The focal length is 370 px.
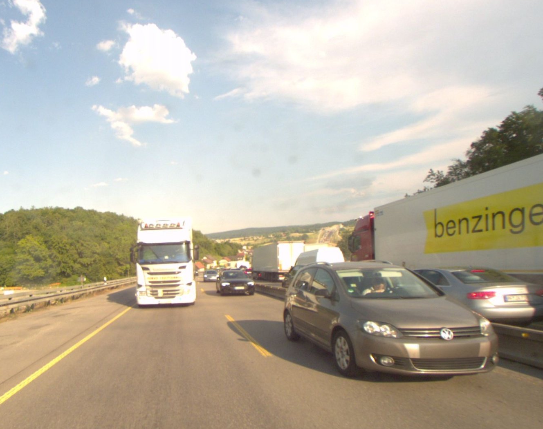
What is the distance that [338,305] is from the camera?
6286 millimetres

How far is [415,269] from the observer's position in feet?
50.0

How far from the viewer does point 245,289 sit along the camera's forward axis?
2159cm

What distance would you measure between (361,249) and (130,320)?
11.9m

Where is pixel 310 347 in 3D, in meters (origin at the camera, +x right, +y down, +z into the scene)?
(0.61, 2.17, 6.22)

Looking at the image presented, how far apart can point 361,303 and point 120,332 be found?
6.29 metres

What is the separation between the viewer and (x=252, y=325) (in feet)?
34.5

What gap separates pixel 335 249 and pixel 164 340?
20306 mm

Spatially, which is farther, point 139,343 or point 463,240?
point 463,240

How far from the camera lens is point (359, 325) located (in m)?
5.65

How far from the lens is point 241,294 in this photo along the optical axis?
22.3 metres

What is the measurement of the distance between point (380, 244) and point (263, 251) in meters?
26.3

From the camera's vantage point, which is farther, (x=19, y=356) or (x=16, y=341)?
(x=16, y=341)

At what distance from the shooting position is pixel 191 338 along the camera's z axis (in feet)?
27.7

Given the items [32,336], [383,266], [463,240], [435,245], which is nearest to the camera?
[32,336]

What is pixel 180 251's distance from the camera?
16.7m

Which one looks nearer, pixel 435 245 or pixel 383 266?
pixel 435 245

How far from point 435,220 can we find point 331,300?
25.9 feet

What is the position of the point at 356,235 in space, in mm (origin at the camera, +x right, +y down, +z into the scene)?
(3885, 1146, 20075)

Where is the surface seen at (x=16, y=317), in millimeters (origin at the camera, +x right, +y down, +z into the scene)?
(-9437, 3690, 11742)

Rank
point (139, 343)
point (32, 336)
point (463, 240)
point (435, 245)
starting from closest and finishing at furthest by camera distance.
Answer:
point (139, 343)
point (32, 336)
point (463, 240)
point (435, 245)

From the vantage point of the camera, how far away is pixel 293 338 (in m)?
7.30

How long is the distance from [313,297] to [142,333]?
16.6ft
